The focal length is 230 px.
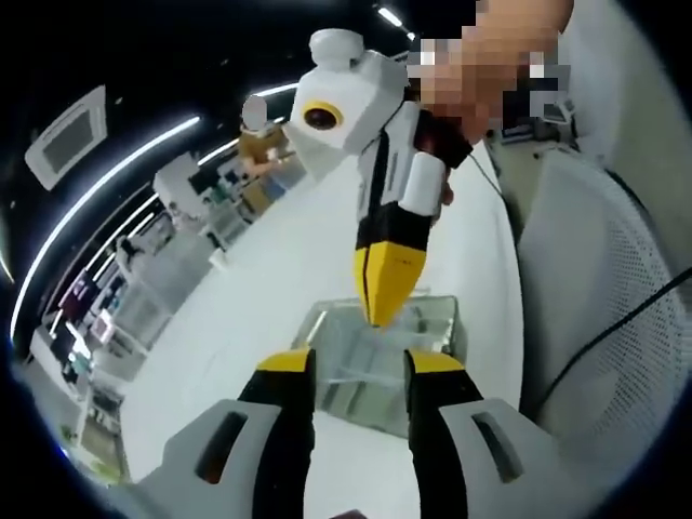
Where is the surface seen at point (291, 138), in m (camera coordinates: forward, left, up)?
(1.069, 0.339, 0.591)

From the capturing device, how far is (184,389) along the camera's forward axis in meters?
0.36

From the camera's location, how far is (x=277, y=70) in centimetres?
325.0

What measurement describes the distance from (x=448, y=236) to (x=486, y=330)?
0.666 ft

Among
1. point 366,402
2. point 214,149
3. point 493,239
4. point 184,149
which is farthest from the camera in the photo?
point 214,149

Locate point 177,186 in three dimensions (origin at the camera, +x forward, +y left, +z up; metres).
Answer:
(3.291, 3.425, 1.247)

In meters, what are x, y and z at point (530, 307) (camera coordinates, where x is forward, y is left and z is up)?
(0.230, -0.229, -0.074)

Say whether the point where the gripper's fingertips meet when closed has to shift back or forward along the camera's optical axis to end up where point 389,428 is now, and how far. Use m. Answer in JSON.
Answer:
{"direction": "forward", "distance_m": 0.069}

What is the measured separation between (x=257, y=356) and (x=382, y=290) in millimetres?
361

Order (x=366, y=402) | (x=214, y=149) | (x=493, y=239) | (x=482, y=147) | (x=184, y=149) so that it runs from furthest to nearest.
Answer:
1. (x=214, y=149)
2. (x=184, y=149)
3. (x=482, y=147)
4. (x=493, y=239)
5. (x=366, y=402)

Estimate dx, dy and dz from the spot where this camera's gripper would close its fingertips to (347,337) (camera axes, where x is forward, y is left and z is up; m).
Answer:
(0.178, 0.009, -0.069)

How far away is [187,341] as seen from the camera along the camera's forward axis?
541 mm

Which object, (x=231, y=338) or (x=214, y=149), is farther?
(x=214, y=149)

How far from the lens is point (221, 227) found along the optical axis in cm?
245.1

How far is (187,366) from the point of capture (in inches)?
17.15

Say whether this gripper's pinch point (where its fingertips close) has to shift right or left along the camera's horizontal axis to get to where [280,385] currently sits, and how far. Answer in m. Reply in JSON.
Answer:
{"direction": "left", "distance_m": 0.025}

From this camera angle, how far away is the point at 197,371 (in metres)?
0.40

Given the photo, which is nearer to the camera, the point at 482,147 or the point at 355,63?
the point at 355,63

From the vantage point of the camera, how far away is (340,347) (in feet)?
0.97

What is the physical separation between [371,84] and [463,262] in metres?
0.30

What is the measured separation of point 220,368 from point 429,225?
1.641 feet

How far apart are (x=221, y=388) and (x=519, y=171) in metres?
2.56

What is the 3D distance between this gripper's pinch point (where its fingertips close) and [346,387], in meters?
0.16

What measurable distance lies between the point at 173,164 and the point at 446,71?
4.98 meters

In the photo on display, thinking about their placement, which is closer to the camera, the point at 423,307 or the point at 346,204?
the point at 423,307

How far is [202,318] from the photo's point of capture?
603mm

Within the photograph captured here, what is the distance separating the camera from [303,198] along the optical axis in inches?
42.21
